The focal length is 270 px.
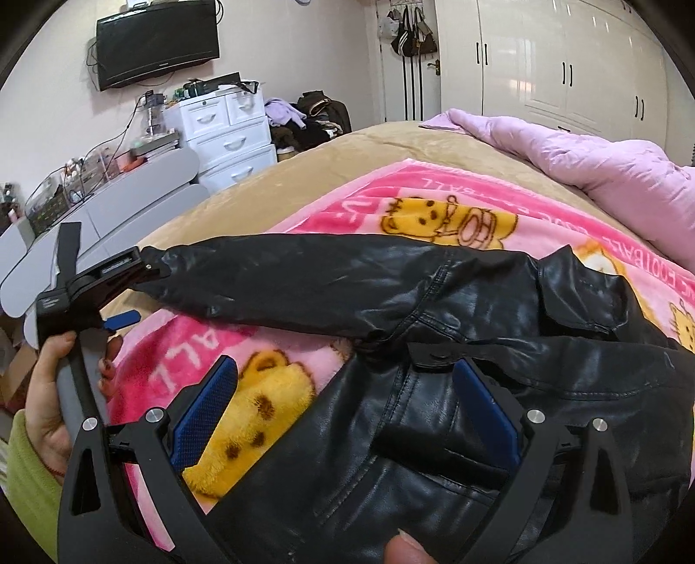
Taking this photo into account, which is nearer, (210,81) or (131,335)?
(131,335)

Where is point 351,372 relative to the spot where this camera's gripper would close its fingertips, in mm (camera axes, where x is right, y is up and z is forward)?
(4, -32, 73)

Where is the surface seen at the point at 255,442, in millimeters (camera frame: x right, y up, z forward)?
(-69, -120, 169)

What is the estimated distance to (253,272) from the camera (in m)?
0.311

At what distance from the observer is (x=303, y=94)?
1.851m

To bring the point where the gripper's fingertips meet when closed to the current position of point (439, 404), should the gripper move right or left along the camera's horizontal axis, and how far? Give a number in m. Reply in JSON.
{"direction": "right", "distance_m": 0.062}

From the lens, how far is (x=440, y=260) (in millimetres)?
272

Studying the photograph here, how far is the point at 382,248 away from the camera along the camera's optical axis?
310 millimetres

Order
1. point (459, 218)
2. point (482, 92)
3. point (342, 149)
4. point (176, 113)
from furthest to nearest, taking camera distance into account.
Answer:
point (482, 92) > point (176, 113) > point (342, 149) > point (459, 218)

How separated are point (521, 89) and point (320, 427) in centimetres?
266.9

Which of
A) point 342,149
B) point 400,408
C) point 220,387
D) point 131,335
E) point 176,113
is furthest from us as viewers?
point 176,113

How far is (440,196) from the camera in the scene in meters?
0.445

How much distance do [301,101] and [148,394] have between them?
2324mm

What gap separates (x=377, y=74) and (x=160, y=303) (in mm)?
3432

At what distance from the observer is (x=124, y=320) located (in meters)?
0.253

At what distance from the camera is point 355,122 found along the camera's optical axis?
103.15 inches

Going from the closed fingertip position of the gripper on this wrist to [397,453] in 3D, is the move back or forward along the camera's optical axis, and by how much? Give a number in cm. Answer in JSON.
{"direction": "forward", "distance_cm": 2.3}

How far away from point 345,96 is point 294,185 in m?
2.497

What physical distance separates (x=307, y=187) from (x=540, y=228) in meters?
0.478

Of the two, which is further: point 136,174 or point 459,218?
point 136,174

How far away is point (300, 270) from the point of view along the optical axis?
0.296 m

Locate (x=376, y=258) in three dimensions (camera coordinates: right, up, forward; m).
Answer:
(0.035, 0.031, 0.298)

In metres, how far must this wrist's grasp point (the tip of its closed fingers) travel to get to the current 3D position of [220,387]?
0.063

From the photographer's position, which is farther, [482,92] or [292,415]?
[482,92]

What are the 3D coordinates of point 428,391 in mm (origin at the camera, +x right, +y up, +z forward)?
(57, -73, 166)

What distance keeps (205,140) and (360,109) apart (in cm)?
219.2

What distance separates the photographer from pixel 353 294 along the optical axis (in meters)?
0.252
